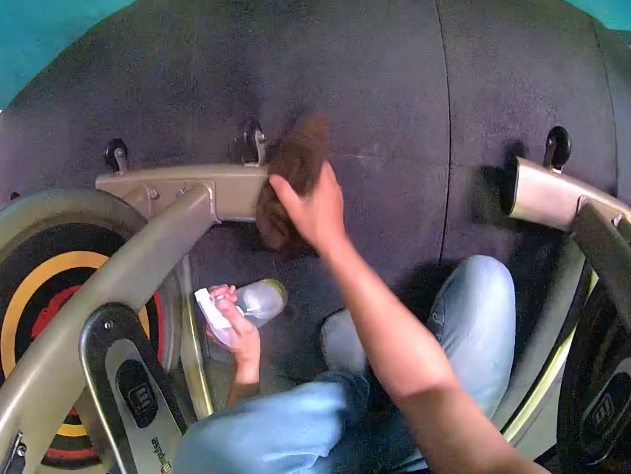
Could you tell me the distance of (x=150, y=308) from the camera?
1.322 feet

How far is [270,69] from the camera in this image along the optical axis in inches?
15.97

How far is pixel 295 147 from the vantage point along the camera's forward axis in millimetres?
387

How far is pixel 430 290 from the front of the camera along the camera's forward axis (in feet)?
1.657

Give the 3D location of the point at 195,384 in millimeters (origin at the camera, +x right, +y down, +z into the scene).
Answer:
(-260, 329, 514)

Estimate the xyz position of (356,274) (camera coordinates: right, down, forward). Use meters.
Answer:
(0.052, 0.046, 0.345)

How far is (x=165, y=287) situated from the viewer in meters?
0.439

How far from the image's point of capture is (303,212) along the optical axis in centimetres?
36.8

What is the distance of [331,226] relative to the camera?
36.3 cm

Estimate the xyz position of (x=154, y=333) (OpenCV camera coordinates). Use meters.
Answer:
(-0.281, 0.172, 0.410)

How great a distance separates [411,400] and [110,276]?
38.4 cm

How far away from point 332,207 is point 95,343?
1.082ft

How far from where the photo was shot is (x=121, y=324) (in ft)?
0.806

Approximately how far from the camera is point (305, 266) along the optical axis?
21.05 inches
